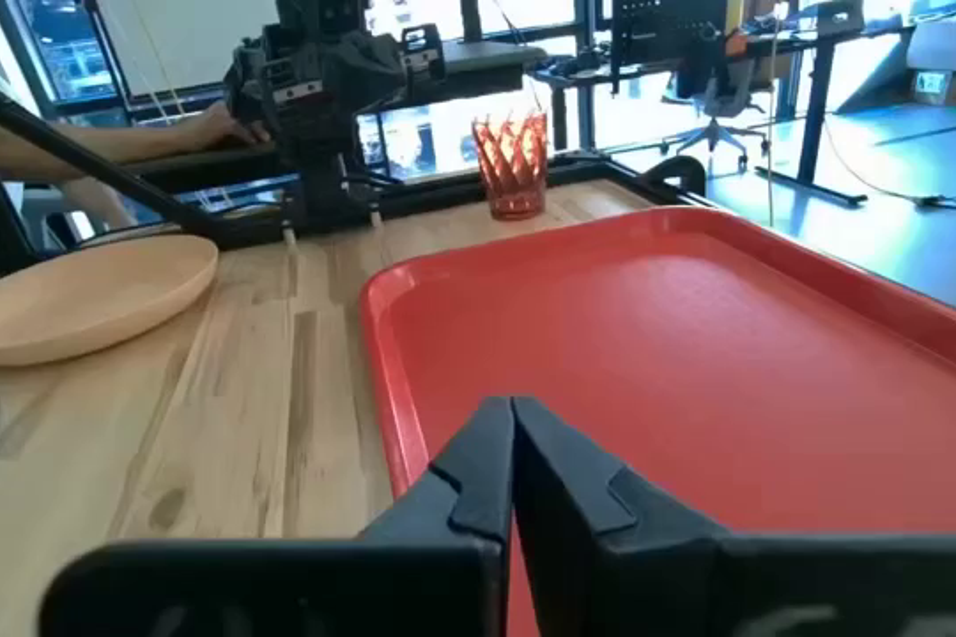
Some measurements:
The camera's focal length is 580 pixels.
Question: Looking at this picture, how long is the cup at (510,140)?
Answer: Approximately 11.4 cm

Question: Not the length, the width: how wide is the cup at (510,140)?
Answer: Approximately 7.4 cm

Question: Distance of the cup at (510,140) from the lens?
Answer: Approximately 64.1 cm

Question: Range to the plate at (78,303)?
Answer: Approximately 60.4 cm

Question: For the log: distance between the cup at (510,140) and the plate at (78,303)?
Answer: Approximately 49.7 cm

